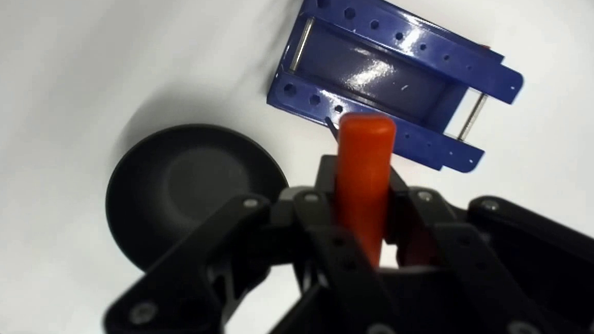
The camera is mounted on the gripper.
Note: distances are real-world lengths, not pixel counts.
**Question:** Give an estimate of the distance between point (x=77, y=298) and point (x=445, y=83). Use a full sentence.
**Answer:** A string stretched from point (x=77, y=298) to point (x=445, y=83) would measure 50.1 centimeters.

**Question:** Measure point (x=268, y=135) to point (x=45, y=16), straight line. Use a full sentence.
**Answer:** A straight line from point (x=268, y=135) to point (x=45, y=16) would be 25.4 centimeters long.

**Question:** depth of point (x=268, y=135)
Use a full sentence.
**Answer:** Point (x=268, y=135) lies at roughly 43.7 centimeters from the camera.

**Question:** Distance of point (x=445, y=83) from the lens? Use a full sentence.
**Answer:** The depth at point (x=445, y=83) is 40.8 centimeters.

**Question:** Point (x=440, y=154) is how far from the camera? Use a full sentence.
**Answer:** The depth at point (x=440, y=154) is 39.7 centimeters.

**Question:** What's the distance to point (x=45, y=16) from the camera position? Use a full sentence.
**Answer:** The z-distance from the camera to point (x=45, y=16) is 37.6 centimeters.

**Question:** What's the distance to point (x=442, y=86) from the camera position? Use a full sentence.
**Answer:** From where the picture was taken, point (x=442, y=86) is about 41.1 centimeters away.

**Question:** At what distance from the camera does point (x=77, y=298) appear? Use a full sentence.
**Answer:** Looking through the camera, point (x=77, y=298) is about 46.3 centimeters away.

